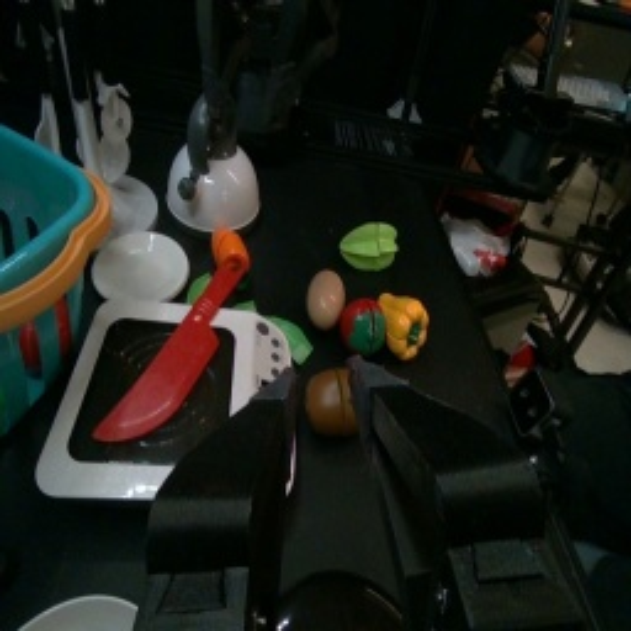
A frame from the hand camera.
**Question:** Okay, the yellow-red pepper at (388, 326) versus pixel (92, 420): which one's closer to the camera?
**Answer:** pixel (92, 420)

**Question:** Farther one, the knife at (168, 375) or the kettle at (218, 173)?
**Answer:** kettle

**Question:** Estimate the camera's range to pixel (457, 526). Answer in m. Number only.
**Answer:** 0.071

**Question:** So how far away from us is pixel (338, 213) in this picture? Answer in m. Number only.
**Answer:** 0.635

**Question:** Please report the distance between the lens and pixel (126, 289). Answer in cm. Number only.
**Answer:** 42.7

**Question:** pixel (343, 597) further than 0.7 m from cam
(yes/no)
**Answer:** No

